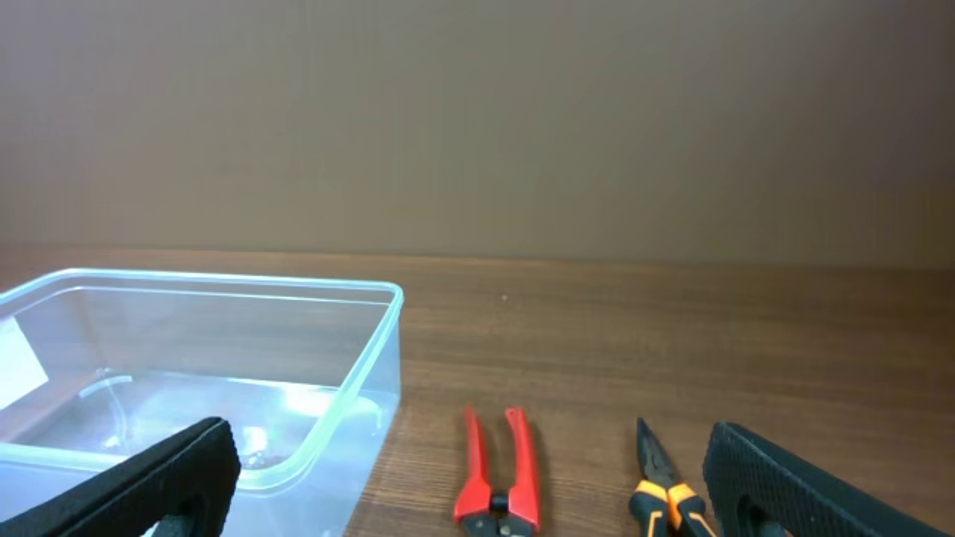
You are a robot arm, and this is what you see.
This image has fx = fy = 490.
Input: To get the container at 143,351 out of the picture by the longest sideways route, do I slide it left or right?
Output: right
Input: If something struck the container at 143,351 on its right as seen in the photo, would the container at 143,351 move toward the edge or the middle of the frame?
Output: the edge
